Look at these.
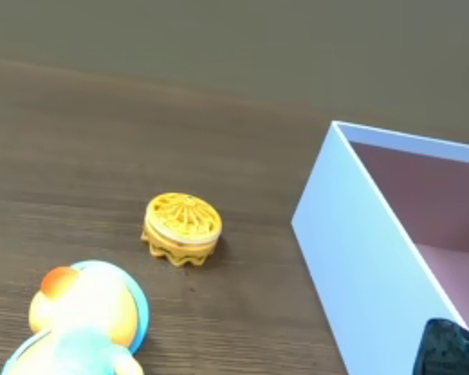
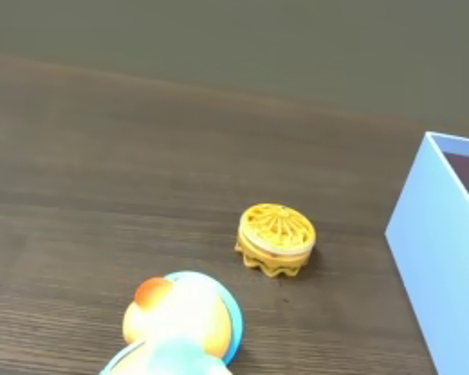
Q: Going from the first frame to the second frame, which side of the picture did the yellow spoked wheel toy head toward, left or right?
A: right
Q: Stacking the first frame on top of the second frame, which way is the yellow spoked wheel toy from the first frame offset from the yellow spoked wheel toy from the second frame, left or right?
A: left
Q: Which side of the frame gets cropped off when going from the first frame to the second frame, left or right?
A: right
